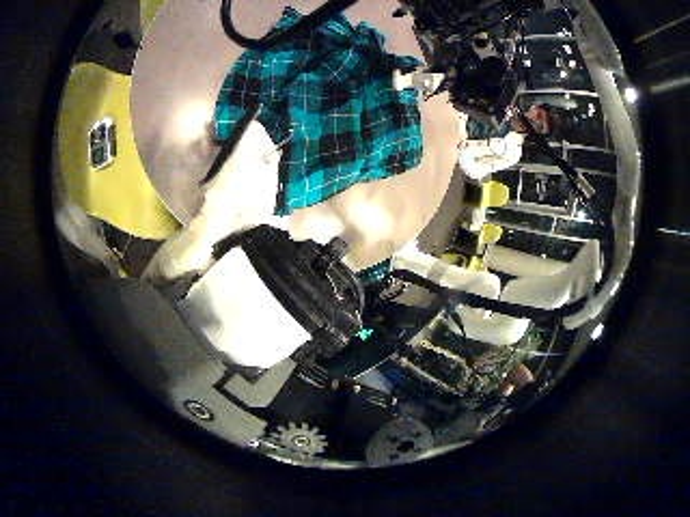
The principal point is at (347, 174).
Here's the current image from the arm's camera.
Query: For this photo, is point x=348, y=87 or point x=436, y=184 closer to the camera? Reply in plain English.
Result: It's point x=348, y=87.
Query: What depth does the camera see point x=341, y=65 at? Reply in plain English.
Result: It's about 8.7 in away.
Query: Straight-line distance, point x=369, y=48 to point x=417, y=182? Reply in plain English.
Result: 13.1 in
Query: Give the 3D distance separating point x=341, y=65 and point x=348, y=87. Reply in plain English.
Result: 1.5 in
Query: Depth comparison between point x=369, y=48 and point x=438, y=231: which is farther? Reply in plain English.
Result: Point x=438, y=231.
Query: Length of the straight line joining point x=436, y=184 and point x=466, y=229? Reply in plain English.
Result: Roughly 120.5 in.
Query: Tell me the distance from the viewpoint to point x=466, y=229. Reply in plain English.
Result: About 101.1 in from the camera.
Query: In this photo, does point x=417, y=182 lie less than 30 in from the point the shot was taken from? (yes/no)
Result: Yes
